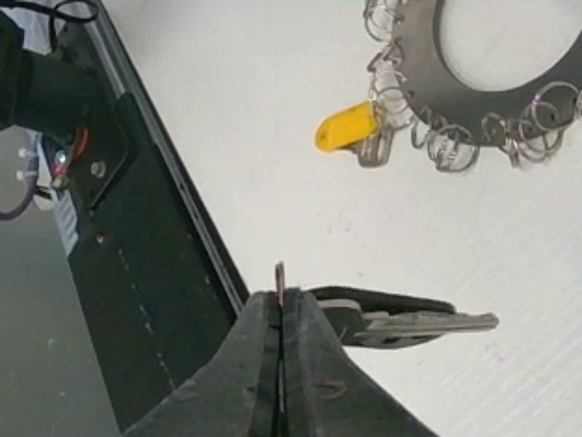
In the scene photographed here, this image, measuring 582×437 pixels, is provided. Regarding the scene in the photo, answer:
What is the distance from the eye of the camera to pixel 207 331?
0.508m

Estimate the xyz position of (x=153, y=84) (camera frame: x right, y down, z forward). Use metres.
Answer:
(-0.106, -0.103, 0.617)

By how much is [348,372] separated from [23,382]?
0.626m

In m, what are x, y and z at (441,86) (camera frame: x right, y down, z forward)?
(0.077, -0.067, 0.409)

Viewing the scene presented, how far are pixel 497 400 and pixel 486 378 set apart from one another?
11 millimetres

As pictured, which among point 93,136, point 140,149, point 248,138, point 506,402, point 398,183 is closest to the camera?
point 506,402

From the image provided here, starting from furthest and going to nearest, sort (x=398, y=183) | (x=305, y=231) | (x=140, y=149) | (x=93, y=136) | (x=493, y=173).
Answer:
(x=93, y=136) → (x=140, y=149) → (x=305, y=231) → (x=398, y=183) → (x=493, y=173)

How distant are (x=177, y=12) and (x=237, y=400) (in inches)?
21.94

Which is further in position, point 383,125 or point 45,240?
point 45,240

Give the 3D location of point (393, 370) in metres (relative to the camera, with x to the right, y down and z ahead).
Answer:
(0.050, 0.075, 0.397)

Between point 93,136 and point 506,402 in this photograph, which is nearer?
point 506,402

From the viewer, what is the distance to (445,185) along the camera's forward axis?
39.6 centimetres

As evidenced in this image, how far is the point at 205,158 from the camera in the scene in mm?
549

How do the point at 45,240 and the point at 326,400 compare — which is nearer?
the point at 326,400

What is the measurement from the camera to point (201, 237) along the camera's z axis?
0.536 m

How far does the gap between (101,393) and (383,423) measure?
20.88 inches

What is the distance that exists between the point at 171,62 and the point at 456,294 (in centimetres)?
32.2

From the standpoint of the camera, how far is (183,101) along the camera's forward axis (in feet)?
1.915

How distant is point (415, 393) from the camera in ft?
1.262

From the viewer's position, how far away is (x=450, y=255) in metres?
0.386

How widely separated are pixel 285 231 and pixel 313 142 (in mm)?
55

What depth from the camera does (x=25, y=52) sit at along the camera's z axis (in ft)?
2.081

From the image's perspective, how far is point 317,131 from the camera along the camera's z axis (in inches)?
18.53
